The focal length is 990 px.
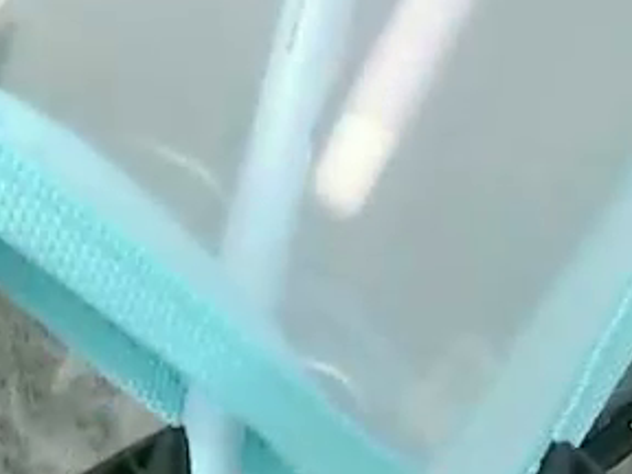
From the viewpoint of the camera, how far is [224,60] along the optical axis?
160 mm

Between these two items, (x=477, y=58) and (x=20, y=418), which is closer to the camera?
(x=477, y=58)

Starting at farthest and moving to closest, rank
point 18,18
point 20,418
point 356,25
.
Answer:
point 20,418, point 356,25, point 18,18

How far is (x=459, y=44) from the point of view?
18.5 cm

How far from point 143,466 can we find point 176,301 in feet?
0.096

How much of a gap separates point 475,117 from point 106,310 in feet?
0.272

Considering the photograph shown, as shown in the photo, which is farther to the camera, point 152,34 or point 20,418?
point 20,418

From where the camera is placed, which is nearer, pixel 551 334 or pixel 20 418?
pixel 551 334

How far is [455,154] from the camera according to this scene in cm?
18.2

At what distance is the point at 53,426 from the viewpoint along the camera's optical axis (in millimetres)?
242

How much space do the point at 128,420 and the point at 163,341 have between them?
0.114m

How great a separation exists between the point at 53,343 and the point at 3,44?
11.4cm

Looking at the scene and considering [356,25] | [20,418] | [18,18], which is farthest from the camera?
[20,418]

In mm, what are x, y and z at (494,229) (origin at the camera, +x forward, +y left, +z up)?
(182, -33, 1)

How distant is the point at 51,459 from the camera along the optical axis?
243 mm

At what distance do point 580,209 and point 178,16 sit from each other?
8.3 cm

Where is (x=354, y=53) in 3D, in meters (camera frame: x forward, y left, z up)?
(0.175, -0.007, 0.032)

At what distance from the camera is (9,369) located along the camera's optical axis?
23.8cm

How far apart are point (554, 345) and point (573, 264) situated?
0.017 m

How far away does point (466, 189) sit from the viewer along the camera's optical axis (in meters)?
0.181

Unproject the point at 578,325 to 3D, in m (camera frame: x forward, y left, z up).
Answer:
(0.180, -0.047, -0.016)

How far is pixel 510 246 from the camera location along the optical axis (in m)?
0.182

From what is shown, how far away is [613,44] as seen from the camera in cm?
19.6
